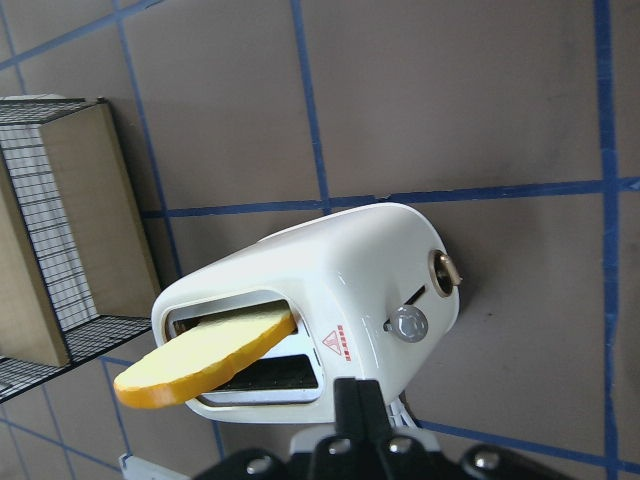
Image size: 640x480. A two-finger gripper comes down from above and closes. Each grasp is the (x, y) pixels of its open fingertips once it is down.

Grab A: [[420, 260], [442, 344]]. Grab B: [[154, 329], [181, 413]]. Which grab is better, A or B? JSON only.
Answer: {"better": "B", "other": "off_balance"}

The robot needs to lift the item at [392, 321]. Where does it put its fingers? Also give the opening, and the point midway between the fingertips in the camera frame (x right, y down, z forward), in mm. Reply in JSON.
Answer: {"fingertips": [[148, 329], [175, 412]], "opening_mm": 60, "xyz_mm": [-108, 89, 305]}

